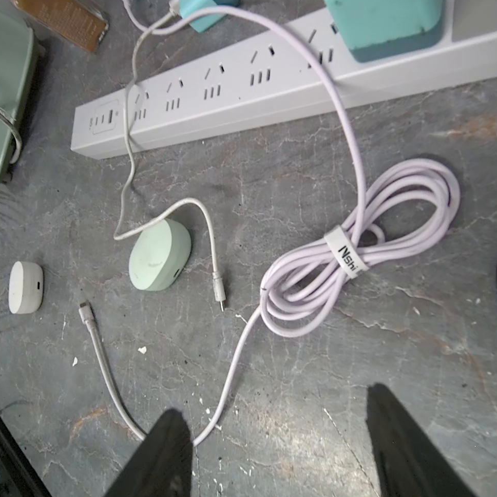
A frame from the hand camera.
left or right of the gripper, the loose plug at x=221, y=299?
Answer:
left
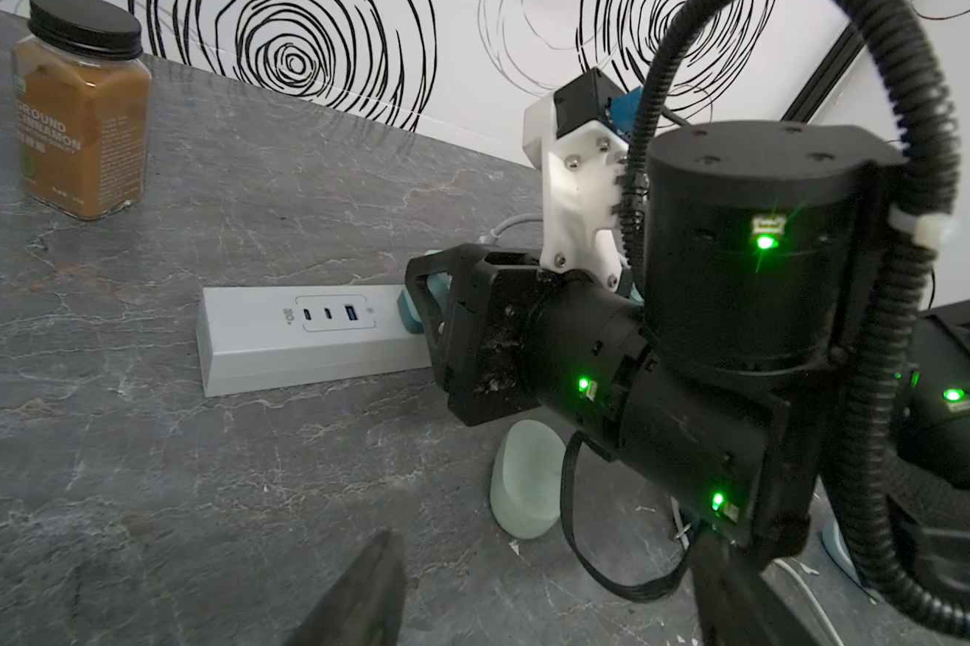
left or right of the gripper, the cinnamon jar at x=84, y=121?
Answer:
left
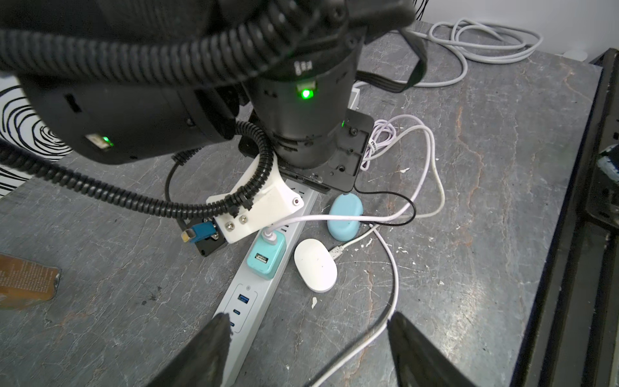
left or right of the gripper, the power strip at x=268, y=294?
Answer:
left
